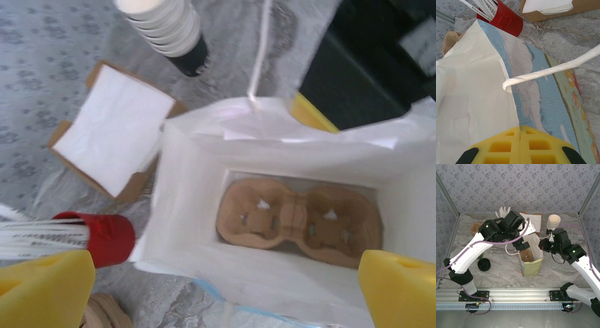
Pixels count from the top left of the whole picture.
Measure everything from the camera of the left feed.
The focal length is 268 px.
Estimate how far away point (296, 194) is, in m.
0.38
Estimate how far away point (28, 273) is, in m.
0.07
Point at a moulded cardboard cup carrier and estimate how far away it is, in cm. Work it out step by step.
Location: (296, 221)
Endpoints: (221, 202), (381, 234)
Apparent size = sqrt((381 - 221)**2 + (234 - 202)**2) = 163 px
Real size ~ 22.1 cm
Depth = focal length * real size / apparent size = 268 * 22.1 / 163 = 36.3 cm
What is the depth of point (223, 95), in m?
0.50
